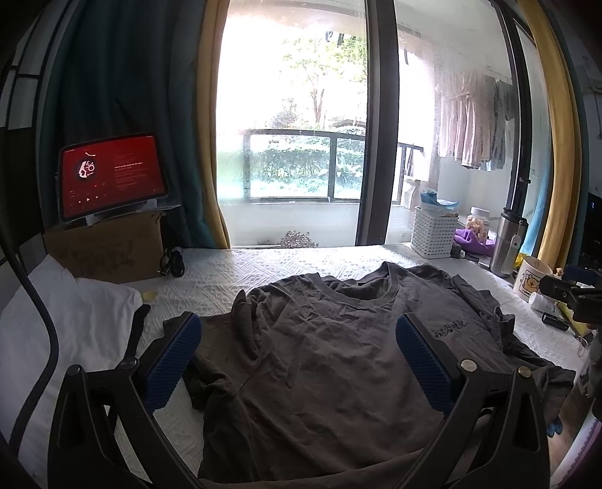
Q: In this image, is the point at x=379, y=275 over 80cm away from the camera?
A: nope
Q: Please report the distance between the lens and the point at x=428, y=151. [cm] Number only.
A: 184.4
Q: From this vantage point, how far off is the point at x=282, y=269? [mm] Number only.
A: 473
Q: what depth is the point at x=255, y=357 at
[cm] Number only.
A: 25.0
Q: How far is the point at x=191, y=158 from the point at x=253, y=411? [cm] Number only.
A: 42.6
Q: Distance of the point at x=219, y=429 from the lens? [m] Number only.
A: 0.150
